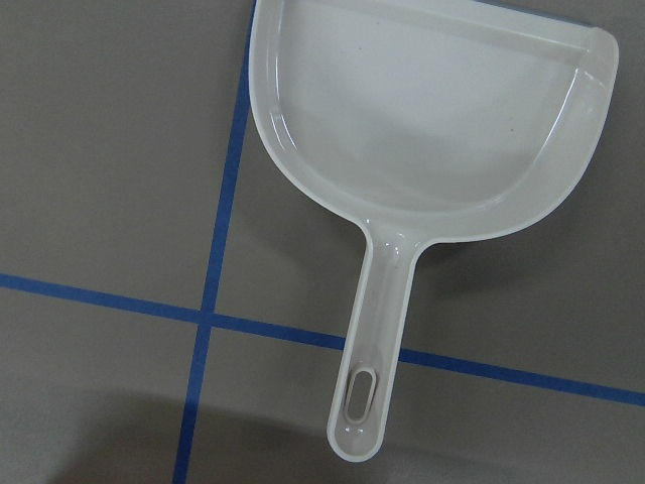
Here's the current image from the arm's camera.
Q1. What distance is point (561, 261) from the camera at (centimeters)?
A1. Point (561, 261) sits about 34 cm away.

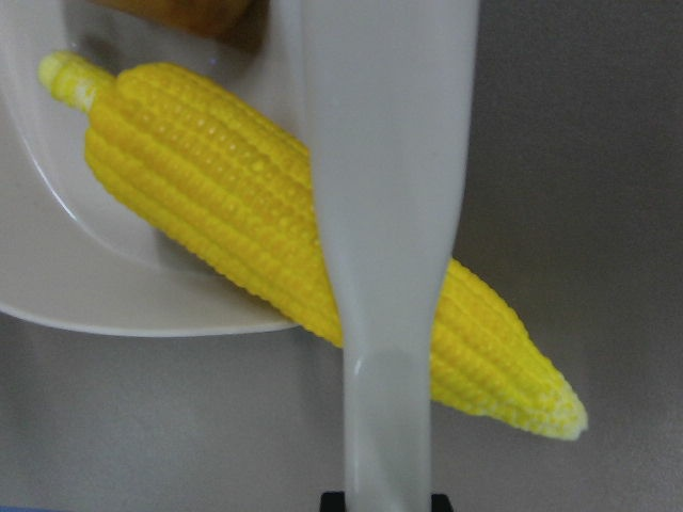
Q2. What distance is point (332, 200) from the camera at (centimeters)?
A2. Point (332, 200) sits about 13 cm away.

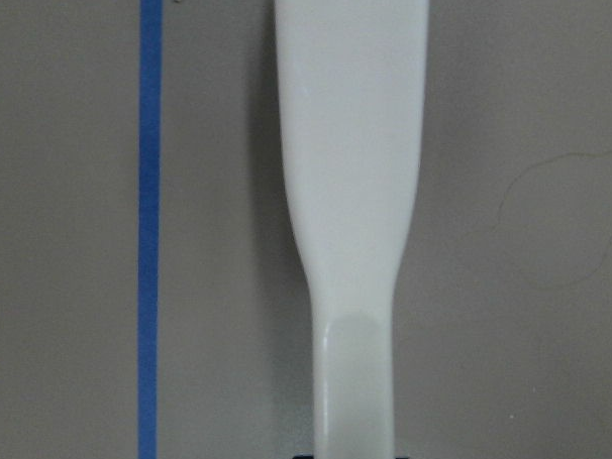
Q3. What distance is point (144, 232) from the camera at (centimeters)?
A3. Point (144, 232) sits about 23 cm away.

